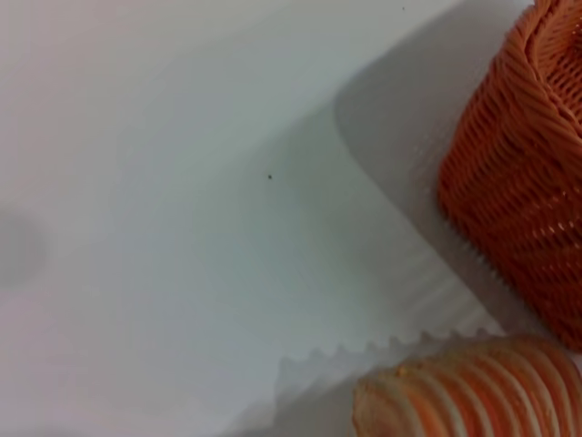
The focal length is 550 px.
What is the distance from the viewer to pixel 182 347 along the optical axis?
8.43 inches

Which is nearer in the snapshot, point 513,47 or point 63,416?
point 63,416

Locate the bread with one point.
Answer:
(472, 391)

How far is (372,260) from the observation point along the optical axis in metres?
0.270

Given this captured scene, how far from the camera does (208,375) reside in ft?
0.703

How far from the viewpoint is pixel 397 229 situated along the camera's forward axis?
0.285 metres

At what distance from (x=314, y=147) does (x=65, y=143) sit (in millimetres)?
118

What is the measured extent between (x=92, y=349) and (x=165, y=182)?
7.5 centimetres

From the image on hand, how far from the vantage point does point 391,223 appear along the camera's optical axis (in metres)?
0.285

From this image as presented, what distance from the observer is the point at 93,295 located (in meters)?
0.207

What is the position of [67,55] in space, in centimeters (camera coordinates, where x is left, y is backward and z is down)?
(9.4, -24.1, -7.2)

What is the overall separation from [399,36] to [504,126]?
0.447ft

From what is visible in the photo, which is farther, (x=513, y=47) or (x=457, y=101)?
(x=457, y=101)

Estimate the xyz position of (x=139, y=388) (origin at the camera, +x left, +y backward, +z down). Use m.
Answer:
(0.053, -0.202, 0.061)

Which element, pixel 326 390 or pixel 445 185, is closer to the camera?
pixel 326 390

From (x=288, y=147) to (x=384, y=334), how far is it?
101 millimetres

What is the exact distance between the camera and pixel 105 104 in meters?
0.240

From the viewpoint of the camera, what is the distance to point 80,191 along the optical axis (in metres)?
0.221
